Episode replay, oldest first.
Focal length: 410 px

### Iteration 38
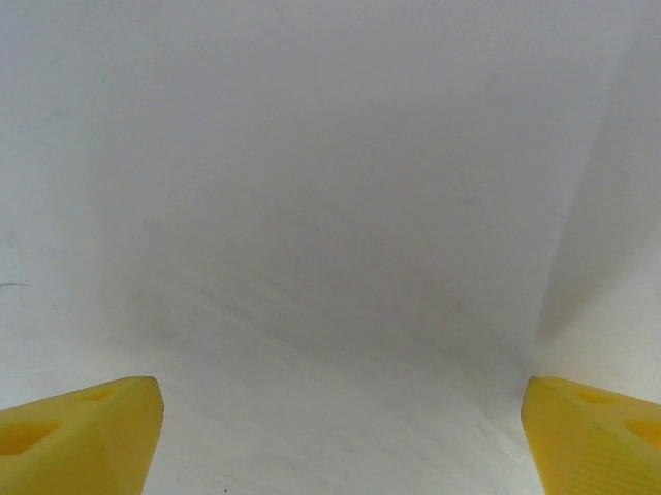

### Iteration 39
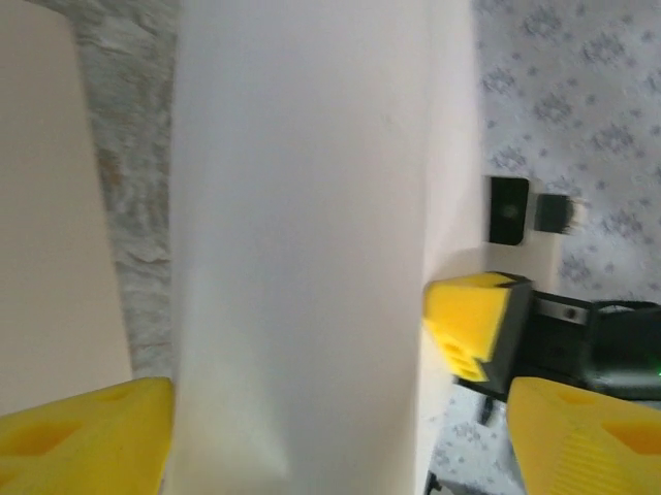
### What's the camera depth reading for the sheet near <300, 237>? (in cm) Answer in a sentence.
The sheet near <300, 237> lies at roughly 9.9 cm from the camera.

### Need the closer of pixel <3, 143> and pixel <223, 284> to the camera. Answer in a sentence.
Out of pixel <3, 143> and pixel <223, 284>, closest to the camera is pixel <223, 284>.

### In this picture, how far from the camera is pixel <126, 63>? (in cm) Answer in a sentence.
From the viewpoint of this photo, pixel <126, 63> is 34.8 cm away.

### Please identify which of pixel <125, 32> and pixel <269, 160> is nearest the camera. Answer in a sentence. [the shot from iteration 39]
Comparing pixel <125, 32> with pixel <269, 160>, the nearer to the camera is pixel <269, 160>.


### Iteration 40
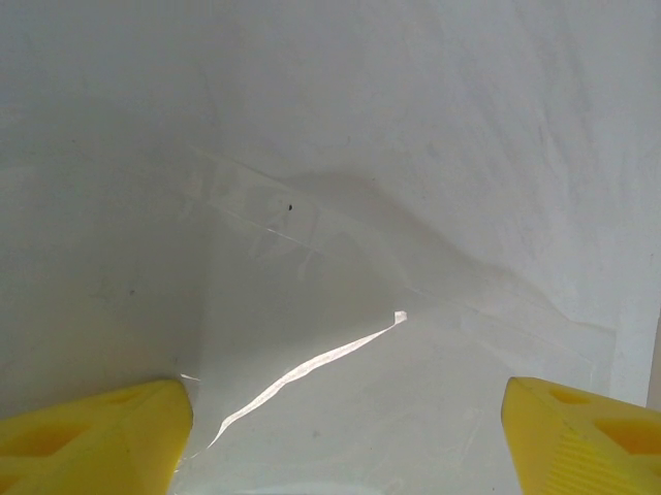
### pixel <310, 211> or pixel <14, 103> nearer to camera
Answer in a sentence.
The nearer to the camera, of pixel <310, 211> and pixel <14, 103>, is pixel <14, 103>.

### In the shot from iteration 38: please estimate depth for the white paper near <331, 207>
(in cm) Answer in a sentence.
Seen from the camera, the white paper near <331, 207> lies at a depth of 9.3 cm.

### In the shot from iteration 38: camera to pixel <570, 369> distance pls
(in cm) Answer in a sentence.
The camera is separated from pixel <570, 369> by 9.7 cm.

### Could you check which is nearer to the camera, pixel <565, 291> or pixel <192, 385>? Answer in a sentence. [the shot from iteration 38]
In the depth comparison of pixel <565, 291> and pixel <192, 385>, the closer one is pixel <565, 291>.

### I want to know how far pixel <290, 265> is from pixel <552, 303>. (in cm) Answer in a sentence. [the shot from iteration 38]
Between pixel <290, 265> and pixel <552, 303>, the distance is 6.2 cm.

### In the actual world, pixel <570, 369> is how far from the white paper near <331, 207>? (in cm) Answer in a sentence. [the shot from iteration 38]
Pixel <570, 369> and the white paper near <331, 207> sit about 7.0 cm from each other.

